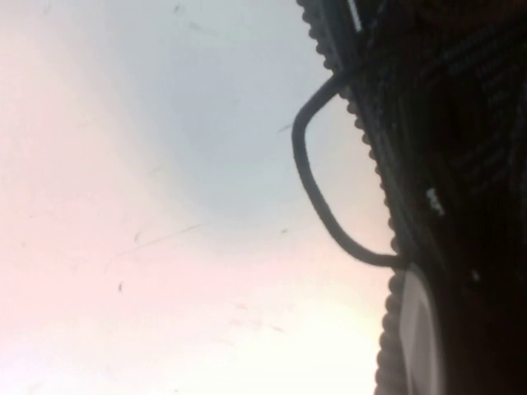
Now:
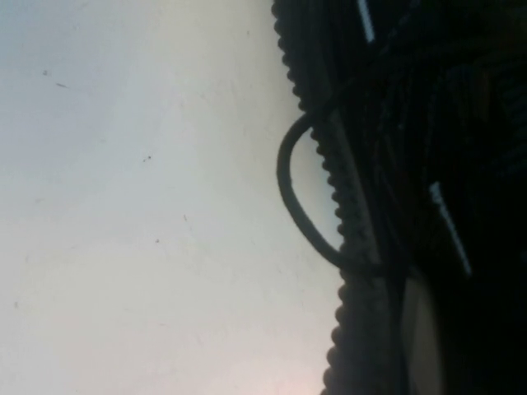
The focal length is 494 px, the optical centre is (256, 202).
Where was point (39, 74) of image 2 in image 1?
[166, 12]
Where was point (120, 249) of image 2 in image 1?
[242, 237]
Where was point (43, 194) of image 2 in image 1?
[160, 163]
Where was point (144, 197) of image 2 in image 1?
[275, 175]
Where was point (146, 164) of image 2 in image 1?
[282, 134]
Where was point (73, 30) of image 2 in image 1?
out of view
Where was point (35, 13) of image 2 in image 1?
out of view
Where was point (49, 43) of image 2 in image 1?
out of view
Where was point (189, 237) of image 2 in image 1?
[325, 230]
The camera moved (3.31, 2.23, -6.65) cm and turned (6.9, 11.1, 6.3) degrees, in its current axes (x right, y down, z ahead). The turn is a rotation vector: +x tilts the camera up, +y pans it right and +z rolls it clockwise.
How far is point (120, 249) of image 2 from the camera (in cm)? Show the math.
Same point in image 1: (242, 237)
Lens distortion: small
Without the rotation = (242, 237) rotated by (-6.9, -11.1, -6.3) degrees = (151, 306)
Shift in y = 306 - 249 = 57 px
Pixels from centre = 306 - 202 = 104 px
Depth = (focal length * move down - pixels from centre * move ahead) / shift = (494 * 2.23 - 104 * (-6.65)) / 57 = (1101.62 - (-691.6)) / 57 = 1793.22 / 57 = 31.5 cm
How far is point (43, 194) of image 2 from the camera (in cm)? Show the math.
Same point in image 1: (160, 163)
Lens distortion: small
Without the rotation = (160, 163) rotated by (-6.9, -11.1, -6.3) degrees = (55, 239)
Shift in y = 239 - 194 = 45 px
Pixels from centre = 239 - 202 = 37 px
Depth = (focal length * move down - pixels from centre * move ahead) / shift = (494 * 2.23 - 37 * (-6.65)) / 45 = (1101.62 - (-246.05)) / 45 = 1347.67 / 45 = 29.9 cm
